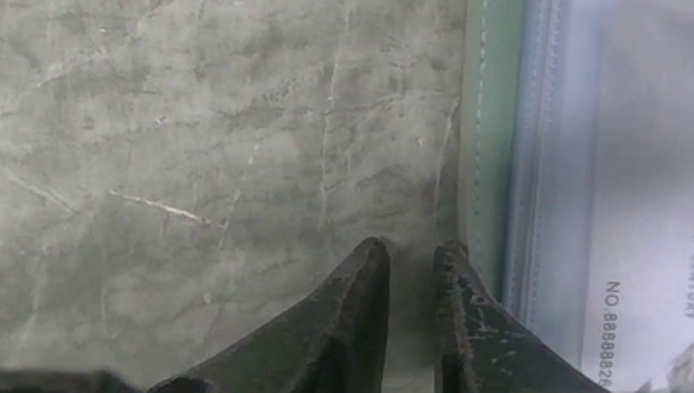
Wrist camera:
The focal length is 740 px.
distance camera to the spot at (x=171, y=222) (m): 0.147
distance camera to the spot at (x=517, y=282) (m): 0.151
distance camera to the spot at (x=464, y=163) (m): 0.149
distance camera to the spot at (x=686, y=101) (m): 0.137
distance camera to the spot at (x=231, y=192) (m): 0.146
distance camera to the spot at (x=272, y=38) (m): 0.138
